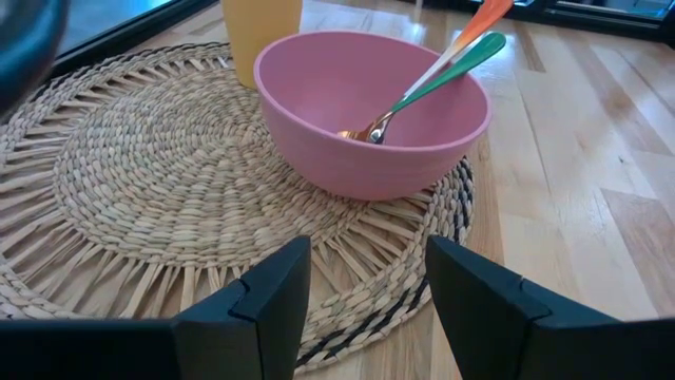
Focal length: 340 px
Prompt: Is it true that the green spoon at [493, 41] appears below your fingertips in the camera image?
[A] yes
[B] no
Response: B

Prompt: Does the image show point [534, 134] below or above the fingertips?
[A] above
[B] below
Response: A

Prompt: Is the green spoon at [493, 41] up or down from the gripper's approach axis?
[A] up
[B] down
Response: A

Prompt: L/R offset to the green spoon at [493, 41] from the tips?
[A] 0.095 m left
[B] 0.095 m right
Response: B

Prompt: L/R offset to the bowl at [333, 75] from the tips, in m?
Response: 0.016 m left

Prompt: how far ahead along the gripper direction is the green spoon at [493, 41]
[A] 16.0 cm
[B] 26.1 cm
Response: A

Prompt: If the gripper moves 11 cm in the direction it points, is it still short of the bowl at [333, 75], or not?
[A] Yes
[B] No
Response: A

